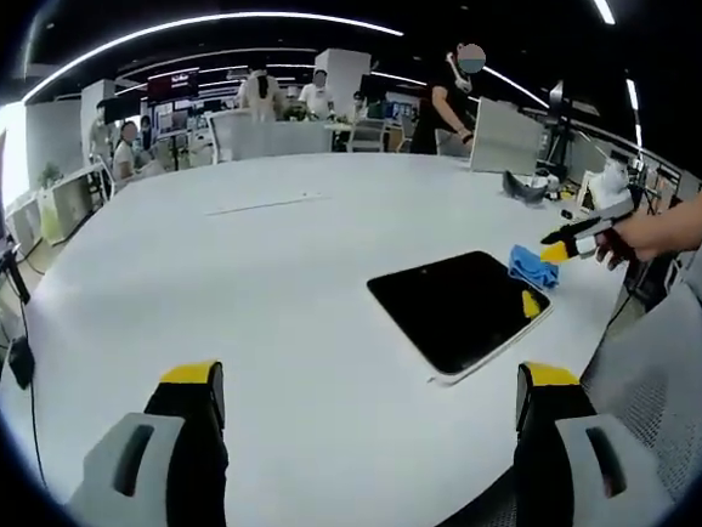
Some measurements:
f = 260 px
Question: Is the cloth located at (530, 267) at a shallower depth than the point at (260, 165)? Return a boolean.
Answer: True

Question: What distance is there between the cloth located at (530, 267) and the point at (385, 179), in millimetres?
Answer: 603 millimetres.

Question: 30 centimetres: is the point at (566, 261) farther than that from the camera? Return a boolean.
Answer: True

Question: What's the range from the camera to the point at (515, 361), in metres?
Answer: 0.226 metres.

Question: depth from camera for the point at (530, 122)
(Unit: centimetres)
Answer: 106.2 centimetres.

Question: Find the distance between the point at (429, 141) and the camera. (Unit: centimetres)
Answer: 160.5 centimetres.

